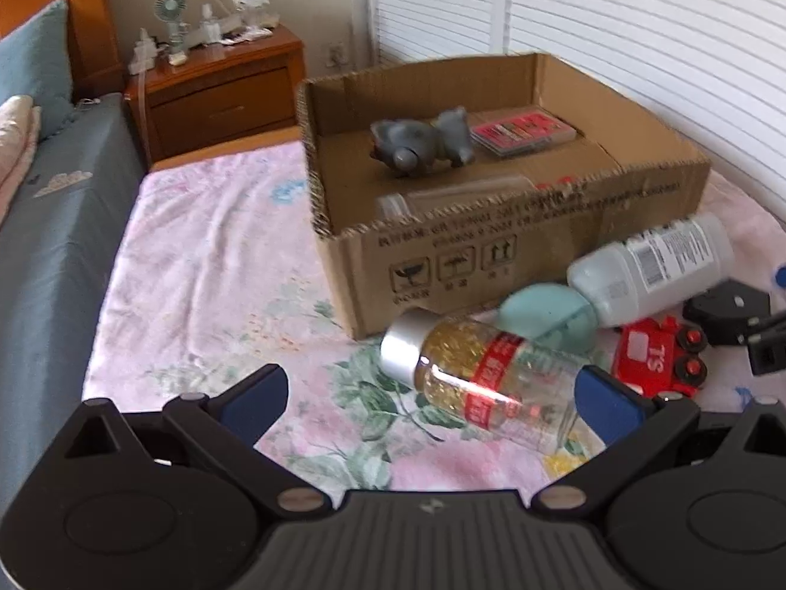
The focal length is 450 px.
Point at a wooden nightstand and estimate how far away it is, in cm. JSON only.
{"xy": [222, 90], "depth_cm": 97.1}
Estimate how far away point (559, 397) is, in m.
0.173
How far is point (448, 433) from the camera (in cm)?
20.7
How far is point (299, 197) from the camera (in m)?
0.357
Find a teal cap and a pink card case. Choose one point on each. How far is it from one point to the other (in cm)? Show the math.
Teal cap: pixel (547, 314), depth ≈ 23.2 cm
Pink card case: pixel (523, 132), depth ≈ 38.0 cm
Offset across the image ≈ 14.6 cm
Depth offset = 38.0 − 23.2 = 14.8 cm
Straight-line distance = √(offset across the image² + depth offset²) = √(14.6² + 14.8²) = 20.8 cm
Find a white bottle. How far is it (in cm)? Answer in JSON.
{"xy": [652, 266], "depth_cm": 20.4}
